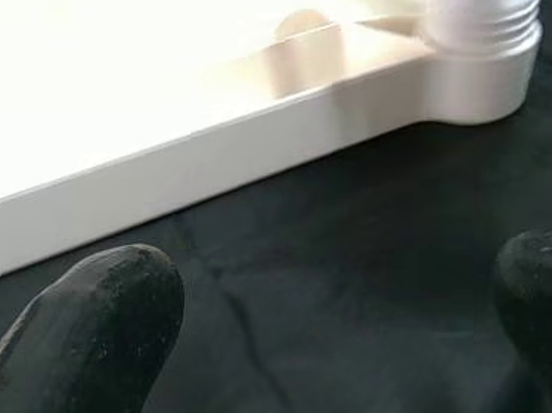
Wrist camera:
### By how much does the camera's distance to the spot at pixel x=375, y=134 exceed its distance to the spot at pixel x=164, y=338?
About 170 mm

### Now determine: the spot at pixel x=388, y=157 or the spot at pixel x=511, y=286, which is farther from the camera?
The spot at pixel x=388, y=157

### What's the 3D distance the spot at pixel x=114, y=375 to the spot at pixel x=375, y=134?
About 208 mm

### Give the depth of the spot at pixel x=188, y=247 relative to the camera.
About 237 mm

